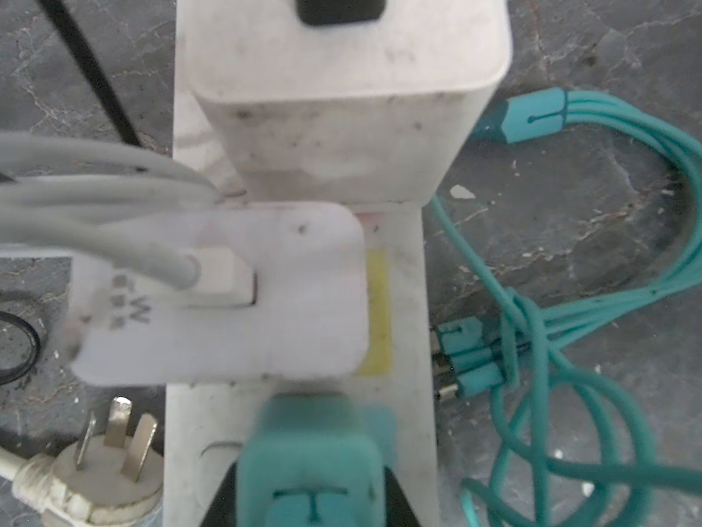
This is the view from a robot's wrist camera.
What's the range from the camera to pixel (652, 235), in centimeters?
~15.4 centimeters
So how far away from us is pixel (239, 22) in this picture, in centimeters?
~7.0 centimeters
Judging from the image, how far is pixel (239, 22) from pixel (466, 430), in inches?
~5.2 inches
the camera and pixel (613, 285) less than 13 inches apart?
yes
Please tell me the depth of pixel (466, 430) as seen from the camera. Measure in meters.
~0.142 meters
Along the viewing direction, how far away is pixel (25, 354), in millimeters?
~138 millimeters
